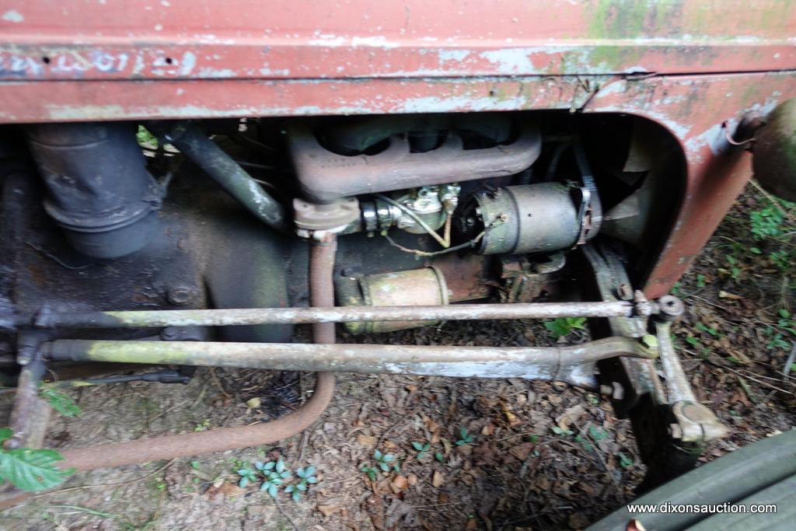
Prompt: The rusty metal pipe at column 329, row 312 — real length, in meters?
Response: ~0.988 meters

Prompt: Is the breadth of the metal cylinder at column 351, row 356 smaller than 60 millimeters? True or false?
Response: True

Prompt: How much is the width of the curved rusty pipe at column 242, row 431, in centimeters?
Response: ~3.7 centimeters

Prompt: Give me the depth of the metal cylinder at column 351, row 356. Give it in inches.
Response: ~42.7 inches

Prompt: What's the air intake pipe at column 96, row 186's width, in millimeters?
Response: ~149 millimeters

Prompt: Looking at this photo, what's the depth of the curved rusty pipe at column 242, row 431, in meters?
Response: ~1.156 meters

